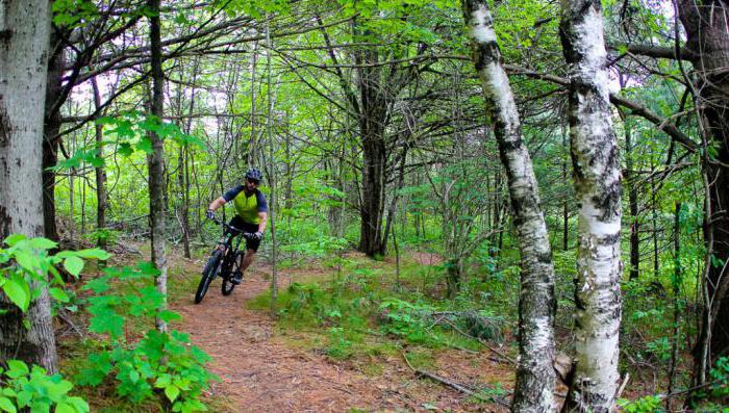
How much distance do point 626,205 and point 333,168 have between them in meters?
10.0

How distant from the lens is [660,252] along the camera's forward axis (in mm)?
6363

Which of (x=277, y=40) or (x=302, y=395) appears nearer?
(x=302, y=395)

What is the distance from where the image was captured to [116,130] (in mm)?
2992

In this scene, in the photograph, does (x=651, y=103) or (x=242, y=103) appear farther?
(x=242, y=103)

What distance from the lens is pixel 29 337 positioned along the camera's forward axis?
2949 millimetres

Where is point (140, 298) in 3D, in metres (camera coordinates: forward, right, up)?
(3.15, -1.51, -0.62)

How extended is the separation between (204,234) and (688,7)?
37.6ft

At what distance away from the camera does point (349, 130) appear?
10.6 metres

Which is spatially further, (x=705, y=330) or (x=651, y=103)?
(x=651, y=103)

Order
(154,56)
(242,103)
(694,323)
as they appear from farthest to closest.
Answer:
(242,103), (694,323), (154,56)

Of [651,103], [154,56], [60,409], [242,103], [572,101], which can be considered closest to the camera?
[60,409]

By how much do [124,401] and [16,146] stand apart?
1.88 meters

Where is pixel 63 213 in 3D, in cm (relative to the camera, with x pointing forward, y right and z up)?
(980, -629, -15)

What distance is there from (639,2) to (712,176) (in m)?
2.44

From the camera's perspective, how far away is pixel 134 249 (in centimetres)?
834

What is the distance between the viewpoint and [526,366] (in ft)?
10.6

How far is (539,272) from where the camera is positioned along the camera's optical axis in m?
3.26

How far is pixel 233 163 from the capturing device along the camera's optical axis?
13656mm

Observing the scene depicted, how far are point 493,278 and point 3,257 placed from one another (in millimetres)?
8218

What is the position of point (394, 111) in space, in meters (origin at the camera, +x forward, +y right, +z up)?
(10.62, 0.67, 2.14)

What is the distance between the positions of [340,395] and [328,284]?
14.5 feet

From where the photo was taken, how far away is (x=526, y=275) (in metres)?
3.30
